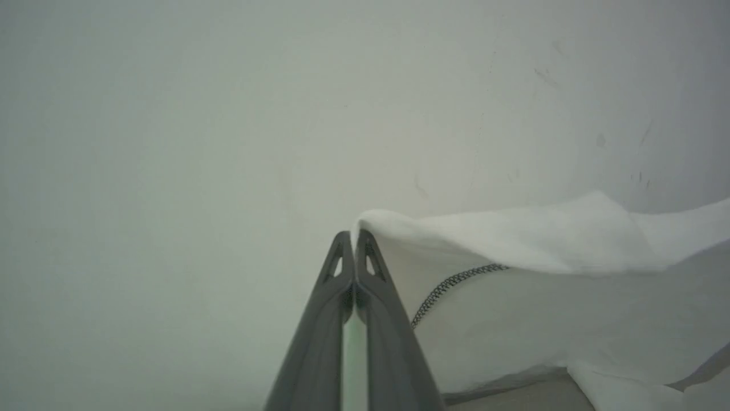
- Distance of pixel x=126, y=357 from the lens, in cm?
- Roughly 32.6cm from the viewpoint.
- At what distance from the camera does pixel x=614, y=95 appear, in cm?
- 25.3cm or so.
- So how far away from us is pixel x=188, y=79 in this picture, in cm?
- That's 21.5cm.
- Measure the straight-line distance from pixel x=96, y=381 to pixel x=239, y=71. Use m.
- 0.432m or so.
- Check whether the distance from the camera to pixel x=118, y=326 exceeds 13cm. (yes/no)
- yes
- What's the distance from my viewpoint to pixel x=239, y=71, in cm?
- Pixel x=239, y=71 sits about 21.7cm away.
